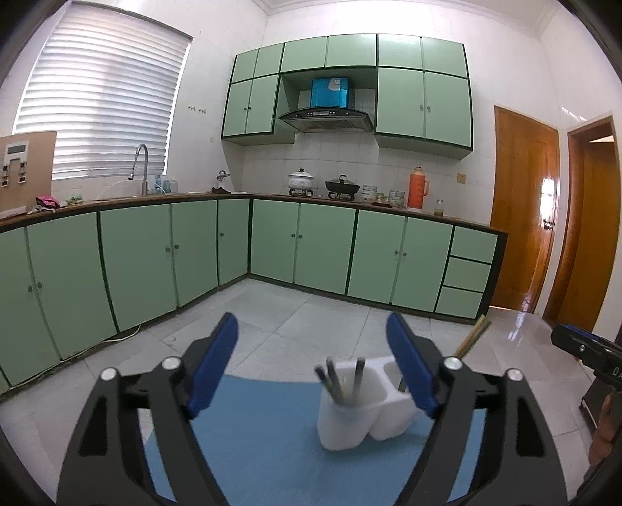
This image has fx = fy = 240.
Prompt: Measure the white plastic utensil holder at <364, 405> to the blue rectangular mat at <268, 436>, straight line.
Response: approximately 0.16 m

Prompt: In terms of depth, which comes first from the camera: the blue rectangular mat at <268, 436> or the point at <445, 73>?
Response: the blue rectangular mat at <268, 436>

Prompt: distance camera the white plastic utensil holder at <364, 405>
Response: approximately 0.22 m

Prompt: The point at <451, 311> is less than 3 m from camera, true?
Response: yes

